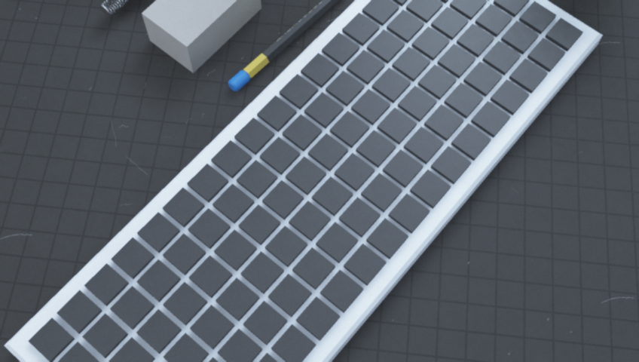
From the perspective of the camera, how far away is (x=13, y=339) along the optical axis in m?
0.42

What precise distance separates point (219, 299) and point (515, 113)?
7.79 inches

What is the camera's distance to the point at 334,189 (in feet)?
1.48

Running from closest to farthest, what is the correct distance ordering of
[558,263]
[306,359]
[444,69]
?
1. [306,359]
2. [558,263]
3. [444,69]

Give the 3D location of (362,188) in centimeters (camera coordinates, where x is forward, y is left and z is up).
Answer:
(45.5, -2.3, -0.4)

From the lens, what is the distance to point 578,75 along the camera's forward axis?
19.81 inches

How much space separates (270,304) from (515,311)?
130 millimetres

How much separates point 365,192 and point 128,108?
15.2 centimetres

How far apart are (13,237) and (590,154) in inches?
12.97

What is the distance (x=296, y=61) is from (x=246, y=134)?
0.188ft

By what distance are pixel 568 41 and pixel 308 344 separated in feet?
0.78

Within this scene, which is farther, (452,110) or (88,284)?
(452,110)

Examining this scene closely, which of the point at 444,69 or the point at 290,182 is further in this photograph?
the point at 444,69

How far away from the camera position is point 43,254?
17.81 inches

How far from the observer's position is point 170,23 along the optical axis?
48.3 cm

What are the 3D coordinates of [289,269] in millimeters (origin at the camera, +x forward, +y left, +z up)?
(435, 16, -46)

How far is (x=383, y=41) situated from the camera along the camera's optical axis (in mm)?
492

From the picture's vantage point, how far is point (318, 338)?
41.7cm

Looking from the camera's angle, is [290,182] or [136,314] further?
[290,182]

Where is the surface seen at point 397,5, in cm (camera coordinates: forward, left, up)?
(50.3, -4.7, 10.6)

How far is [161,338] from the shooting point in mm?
416

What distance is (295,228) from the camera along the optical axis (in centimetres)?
44.4

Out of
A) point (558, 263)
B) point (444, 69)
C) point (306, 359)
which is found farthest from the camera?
point (444, 69)
